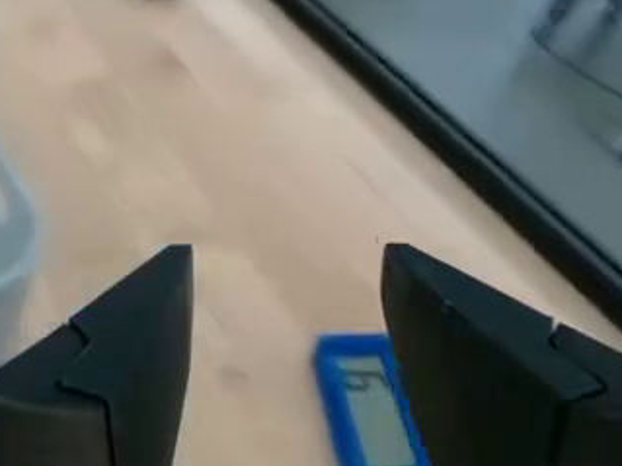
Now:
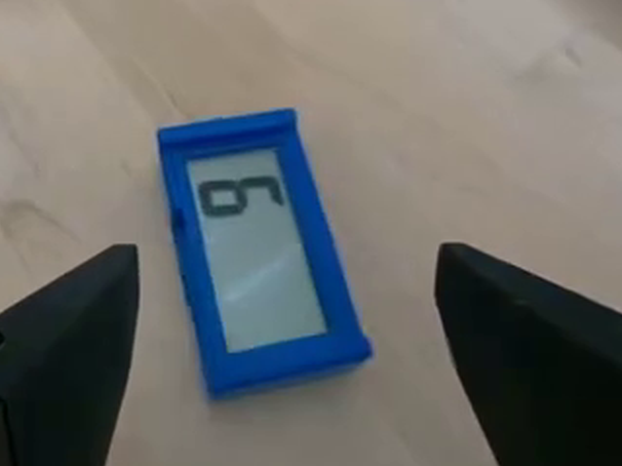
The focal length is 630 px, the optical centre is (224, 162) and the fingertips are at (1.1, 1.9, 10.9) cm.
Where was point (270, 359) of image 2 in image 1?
out of view
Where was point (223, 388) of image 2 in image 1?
out of view
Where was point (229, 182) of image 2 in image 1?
[357, 371]
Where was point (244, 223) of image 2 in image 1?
[367, 396]
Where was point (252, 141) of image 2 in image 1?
[367, 349]
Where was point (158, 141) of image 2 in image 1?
[317, 341]
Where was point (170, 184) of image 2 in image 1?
[324, 368]
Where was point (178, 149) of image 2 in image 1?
[329, 347]
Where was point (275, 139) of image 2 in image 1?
[379, 350]
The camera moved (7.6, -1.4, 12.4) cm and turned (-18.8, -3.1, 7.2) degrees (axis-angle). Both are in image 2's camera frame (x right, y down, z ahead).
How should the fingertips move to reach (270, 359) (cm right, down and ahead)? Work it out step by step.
Same point in image 1: out of view, so can't triangulate
Depth by eye: about 13.5 cm
Right of the camera = (x - centre x) * depth / focal length = (270 - 224) * 13.5 / 630 = 1.0 cm
Down from the camera = (y - centre y) * depth / focal length = (359 - 162) * 13.5 / 630 = 4.2 cm
Offset = (right, down, depth) - fingertips = (1.0, 4.2, 13.5) - (1.1, 1.9, 10.9) = (-0.1, 2.3, 2.6) cm
Is that point where the fingertips would close? no
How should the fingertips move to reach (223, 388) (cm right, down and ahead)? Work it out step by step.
Same point in image 1: out of view, so can't triangulate
Depth by eye: about 13.5 cm
Right of the camera = (x - centre x) * depth / focal length = (223 - 224) * 13.5 / 630 = 0.0 cm
Down from the camera = (y - centre y) * depth / focal length = (388 - 162) * 13.5 / 630 = 4.8 cm
Offset = (right, down, depth) - fingertips = (0.0, 4.8, 13.5) - (1.1, 1.9, 10.9) = (-1.1, 2.9, 2.6) cm
Is that point where the fingertips would close? no
